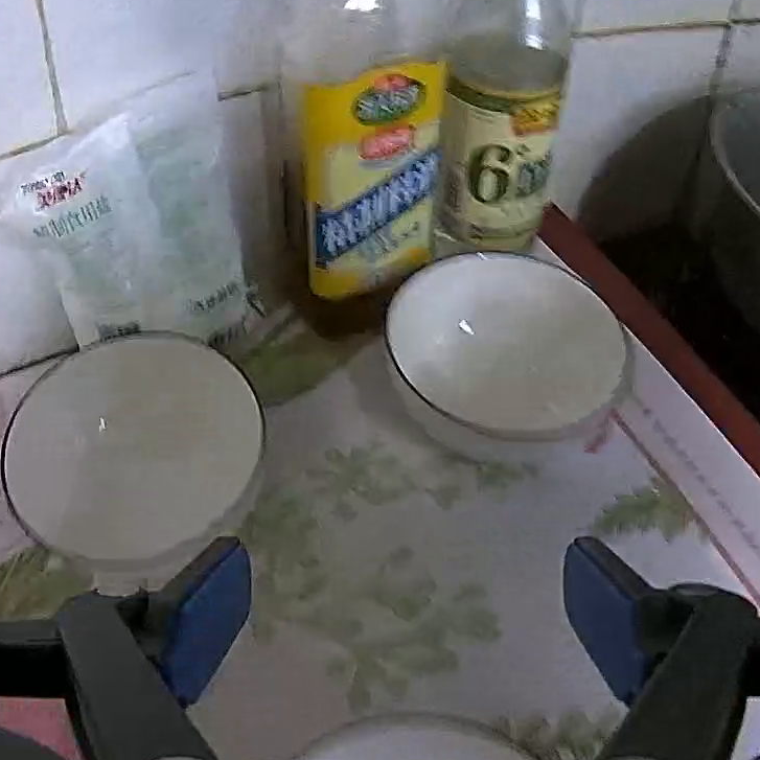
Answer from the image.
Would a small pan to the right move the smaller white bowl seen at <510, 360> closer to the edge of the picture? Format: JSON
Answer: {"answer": "no"}
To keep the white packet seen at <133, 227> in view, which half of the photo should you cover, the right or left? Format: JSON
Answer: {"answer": "right"}
